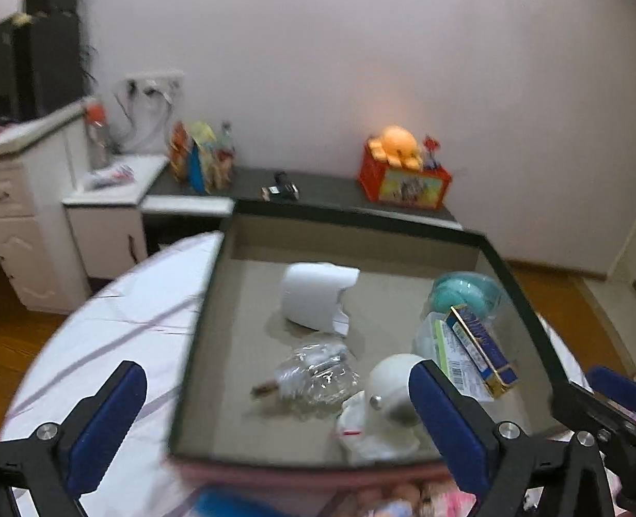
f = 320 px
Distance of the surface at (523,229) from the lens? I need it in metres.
About 1.615 metres.
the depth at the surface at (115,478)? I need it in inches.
About 4.9 inches.
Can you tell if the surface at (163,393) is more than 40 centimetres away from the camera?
No.
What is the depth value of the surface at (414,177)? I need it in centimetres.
About 111.9 centimetres.
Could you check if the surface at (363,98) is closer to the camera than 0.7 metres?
No.
